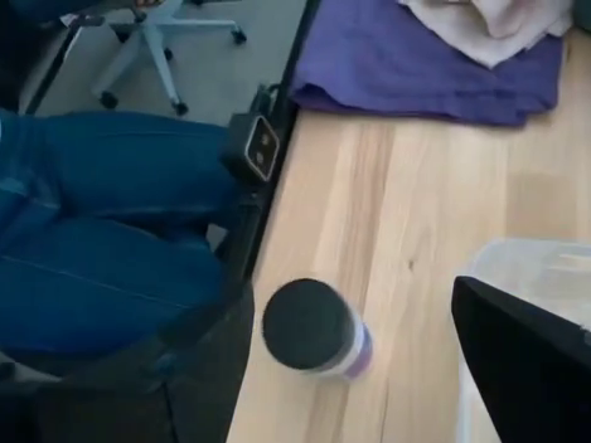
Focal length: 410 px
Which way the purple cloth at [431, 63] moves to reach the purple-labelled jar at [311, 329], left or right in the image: left.
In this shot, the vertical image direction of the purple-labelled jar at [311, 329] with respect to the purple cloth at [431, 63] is down.
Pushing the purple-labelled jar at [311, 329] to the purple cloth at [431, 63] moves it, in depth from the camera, farther
